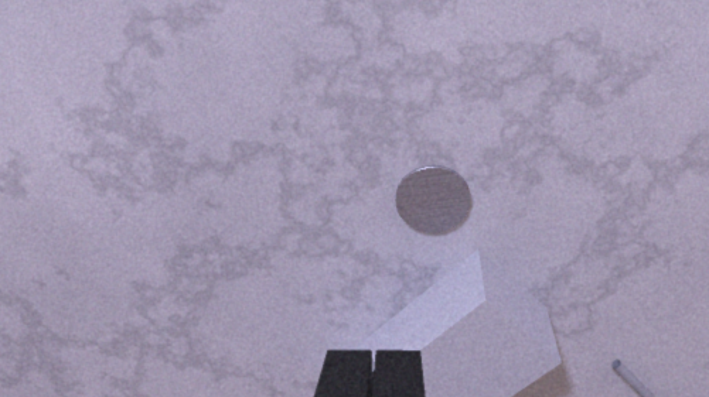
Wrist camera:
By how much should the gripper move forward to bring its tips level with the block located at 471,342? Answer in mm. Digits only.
65

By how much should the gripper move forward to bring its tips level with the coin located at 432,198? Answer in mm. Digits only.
94

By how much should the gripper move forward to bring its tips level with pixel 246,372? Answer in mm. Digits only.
93

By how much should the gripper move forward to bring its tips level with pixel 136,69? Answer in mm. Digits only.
96

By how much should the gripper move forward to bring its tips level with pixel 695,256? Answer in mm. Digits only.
96

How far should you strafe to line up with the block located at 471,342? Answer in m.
0.026 to the right

